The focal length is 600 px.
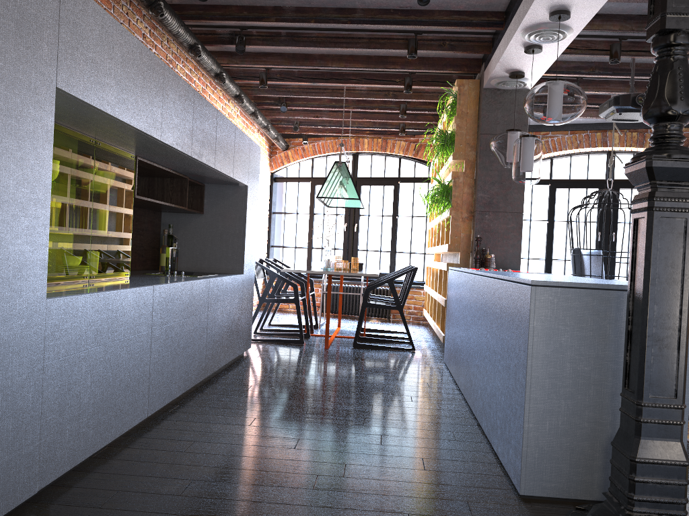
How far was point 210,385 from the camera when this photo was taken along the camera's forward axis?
3912mm

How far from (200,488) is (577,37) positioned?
4377 mm

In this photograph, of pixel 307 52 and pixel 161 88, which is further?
pixel 307 52

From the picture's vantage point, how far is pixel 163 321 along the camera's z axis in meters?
3.11

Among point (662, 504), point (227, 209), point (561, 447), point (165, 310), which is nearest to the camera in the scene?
point (662, 504)

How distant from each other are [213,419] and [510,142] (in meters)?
3.01

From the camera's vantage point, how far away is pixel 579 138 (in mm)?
7601

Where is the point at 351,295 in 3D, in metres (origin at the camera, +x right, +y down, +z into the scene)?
(0.10, 0.49, 8.52)

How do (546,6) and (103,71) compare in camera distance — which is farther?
(546,6)

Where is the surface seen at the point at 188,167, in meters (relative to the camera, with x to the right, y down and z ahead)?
(-1.02, -0.62, 3.91)

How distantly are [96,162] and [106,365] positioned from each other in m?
1.09

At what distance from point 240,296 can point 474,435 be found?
7.68 ft

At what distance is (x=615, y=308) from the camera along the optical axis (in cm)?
226

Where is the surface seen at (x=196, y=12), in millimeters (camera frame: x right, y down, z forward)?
(-1109, -1876, 4482)

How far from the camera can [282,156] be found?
9.14m

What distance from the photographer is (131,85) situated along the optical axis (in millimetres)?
2588

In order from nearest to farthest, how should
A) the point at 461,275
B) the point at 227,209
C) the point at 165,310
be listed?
1. the point at 165,310
2. the point at 461,275
3. the point at 227,209

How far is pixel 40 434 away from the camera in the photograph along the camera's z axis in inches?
79.6

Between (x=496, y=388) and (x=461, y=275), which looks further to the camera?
(x=461, y=275)

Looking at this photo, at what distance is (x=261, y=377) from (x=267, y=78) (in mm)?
3157

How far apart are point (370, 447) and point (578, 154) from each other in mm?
6288

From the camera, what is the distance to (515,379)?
2454mm

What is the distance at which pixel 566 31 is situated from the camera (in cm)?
380
